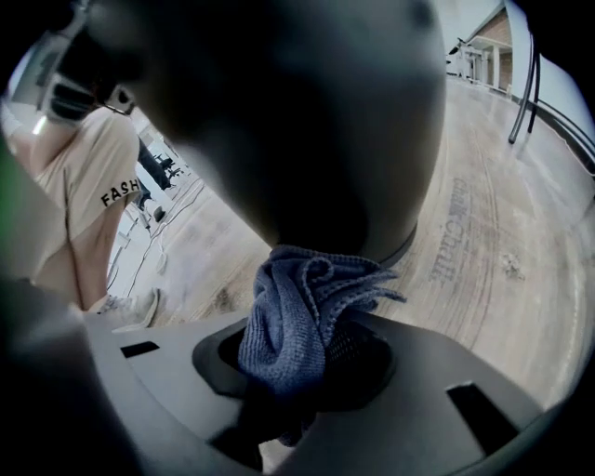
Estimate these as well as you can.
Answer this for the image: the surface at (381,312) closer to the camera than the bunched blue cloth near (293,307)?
no
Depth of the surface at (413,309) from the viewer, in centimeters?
It's about 10.5 centimeters away.
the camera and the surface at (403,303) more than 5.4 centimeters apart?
yes
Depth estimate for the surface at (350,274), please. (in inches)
The camera is 3.6 inches from the surface at (350,274).
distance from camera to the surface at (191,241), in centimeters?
It's 35.1 centimeters away.
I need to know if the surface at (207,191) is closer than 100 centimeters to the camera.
yes
